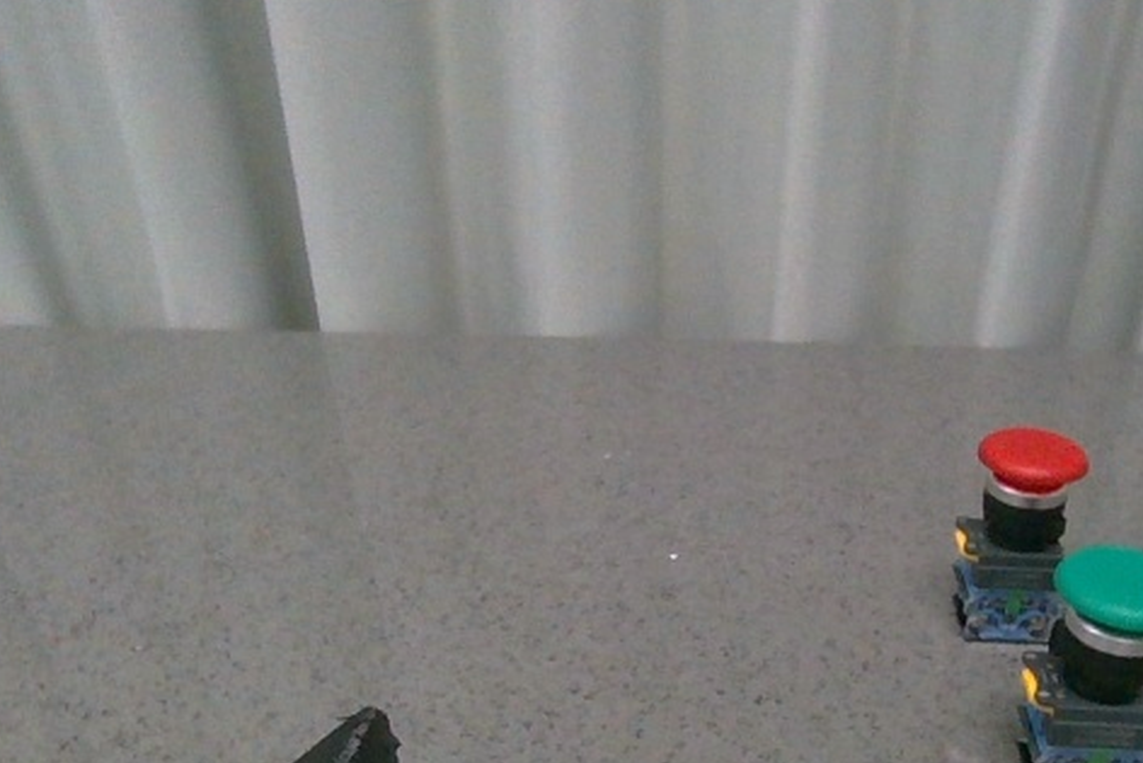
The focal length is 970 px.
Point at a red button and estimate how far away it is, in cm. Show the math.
Location: (1032, 459)
Endpoints: (981, 460), (1088, 460)
Apparent size = 1088 − 981 = 107 px
Real size ≈ 3.6 cm
Depth = focal length × real size / apparent size = 970 × 3.6 / 107 = 32.6 cm
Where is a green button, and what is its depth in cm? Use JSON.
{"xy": [1124, 589], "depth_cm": 26.6}
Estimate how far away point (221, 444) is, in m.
0.51
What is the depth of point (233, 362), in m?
0.61
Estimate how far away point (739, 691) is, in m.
0.33
